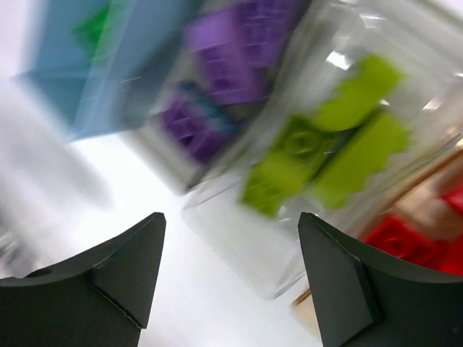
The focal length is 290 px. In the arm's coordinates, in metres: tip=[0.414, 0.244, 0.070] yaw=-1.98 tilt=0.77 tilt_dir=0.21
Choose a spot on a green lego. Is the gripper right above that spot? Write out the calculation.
Green lego: at (360, 93)
Where the gripper would land: (273, 189)
Error right in the picture: about 0.052 m
Error up in the picture: about 0.064 m
Picture right, in the arm's axes = (cos(yaw), sin(yaw)) = (cos(-1.98), sin(-1.98)) = (-0.398, -0.917)
Picture up, in the arm's axes = (-sin(yaw), cos(yaw)) = (0.917, -0.398)
Move = error right * picture right + error up * picture up = 0.052 * (-0.398, -0.917) + 0.064 * (0.917, -0.398) = (0.038, -0.073) m
New position = tip + move = (0.414, 0.244) + (0.038, -0.073) = (0.452, 0.171) m
Distance to move = sqrt(0.038^2 + (-0.073)^2) = 0.082 m
Lined up (within 0.02 m)? 0.082 >= 0.02, so no
